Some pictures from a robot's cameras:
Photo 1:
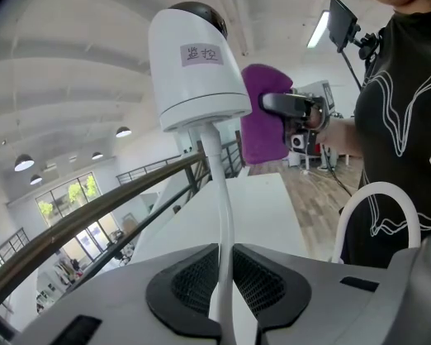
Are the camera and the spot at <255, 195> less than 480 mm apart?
No

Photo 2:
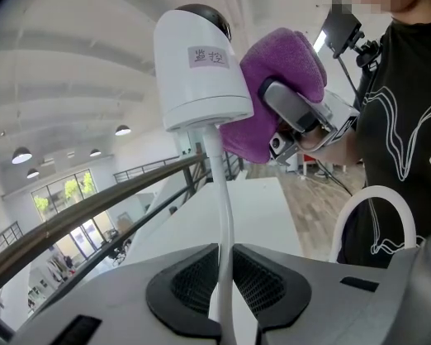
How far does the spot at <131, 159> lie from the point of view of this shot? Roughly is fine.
6009 mm

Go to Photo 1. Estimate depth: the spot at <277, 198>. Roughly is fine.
616 mm

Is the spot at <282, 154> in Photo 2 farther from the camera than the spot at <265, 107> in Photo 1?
Yes

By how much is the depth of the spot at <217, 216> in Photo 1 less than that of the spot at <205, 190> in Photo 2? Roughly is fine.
395 mm

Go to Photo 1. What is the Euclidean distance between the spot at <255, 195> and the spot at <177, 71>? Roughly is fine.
712 mm

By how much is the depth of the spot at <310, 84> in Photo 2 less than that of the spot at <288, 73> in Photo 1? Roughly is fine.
2743 mm

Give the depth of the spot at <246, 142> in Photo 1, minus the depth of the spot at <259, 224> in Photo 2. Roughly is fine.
-293 mm

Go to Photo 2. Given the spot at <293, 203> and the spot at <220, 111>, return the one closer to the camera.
The spot at <220, 111>

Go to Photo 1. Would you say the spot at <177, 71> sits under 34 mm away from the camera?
No

